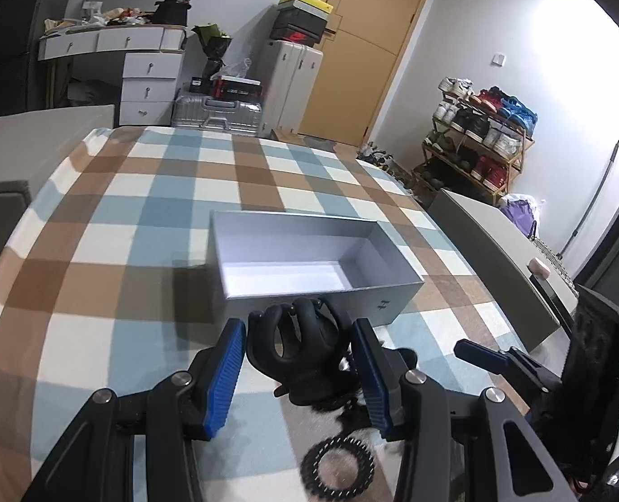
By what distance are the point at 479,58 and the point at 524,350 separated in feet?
6.86

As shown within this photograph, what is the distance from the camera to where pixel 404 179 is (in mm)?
1948

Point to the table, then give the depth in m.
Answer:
(118, 243), 0.236 m

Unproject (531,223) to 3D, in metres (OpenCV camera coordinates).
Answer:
(1.148, -0.152, 1.088)

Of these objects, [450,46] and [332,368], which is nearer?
[332,368]

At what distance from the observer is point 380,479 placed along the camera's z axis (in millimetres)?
148

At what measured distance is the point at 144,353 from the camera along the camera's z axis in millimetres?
169

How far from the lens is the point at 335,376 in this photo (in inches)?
4.35

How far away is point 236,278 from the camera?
256 millimetres

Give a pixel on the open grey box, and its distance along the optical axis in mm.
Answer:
(388,304), 241 mm

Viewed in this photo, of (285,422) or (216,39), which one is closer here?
(285,422)

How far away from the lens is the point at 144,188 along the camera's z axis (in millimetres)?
320

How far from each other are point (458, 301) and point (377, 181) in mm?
349

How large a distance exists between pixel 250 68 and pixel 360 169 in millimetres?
1635

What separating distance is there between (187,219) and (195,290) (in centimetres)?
10.7

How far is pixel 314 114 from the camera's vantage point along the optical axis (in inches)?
85.88

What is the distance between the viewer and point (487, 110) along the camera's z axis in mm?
1194

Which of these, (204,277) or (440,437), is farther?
(204,277)

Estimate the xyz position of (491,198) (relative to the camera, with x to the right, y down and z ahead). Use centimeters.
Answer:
(103.9, -30.5, 131.8)
